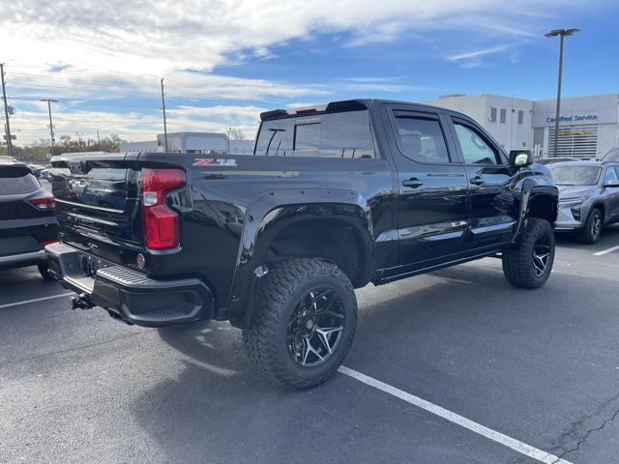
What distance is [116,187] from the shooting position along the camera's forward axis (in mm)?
3162

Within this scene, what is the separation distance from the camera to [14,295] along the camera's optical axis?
6.05 metres

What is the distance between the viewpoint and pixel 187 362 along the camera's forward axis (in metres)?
4.07

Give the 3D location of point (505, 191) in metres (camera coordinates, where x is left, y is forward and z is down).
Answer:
(-2.13, 5.43, -0.44)

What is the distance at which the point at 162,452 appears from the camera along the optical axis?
2.84 metres

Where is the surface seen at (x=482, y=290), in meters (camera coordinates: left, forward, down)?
(-2.14, 6.21, 0.73)

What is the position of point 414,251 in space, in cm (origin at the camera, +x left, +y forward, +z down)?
(-93, 442, 17)

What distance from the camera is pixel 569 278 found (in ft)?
22.4

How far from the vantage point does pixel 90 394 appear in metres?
3.53

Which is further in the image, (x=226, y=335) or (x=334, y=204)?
(x=226, y=335)

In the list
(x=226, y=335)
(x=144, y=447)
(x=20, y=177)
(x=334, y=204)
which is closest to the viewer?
(x=144, y=447)

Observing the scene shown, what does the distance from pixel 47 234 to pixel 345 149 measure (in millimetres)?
3896

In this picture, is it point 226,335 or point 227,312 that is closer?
point 227,312

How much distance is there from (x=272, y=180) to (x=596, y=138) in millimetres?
53200

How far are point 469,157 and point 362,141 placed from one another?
1443 millimetres

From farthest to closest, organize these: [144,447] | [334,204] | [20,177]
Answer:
1. [20,177]
2. [334,204]
3. [144,447]

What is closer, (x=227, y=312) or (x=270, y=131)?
(x=227, y=312)

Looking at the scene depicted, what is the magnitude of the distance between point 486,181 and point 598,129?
165 ft

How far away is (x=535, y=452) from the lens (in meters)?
2.82

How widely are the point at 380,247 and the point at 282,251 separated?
0.81m

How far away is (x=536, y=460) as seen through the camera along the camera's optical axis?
2742mm

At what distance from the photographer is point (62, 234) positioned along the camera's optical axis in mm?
4082

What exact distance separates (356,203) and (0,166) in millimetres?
4473
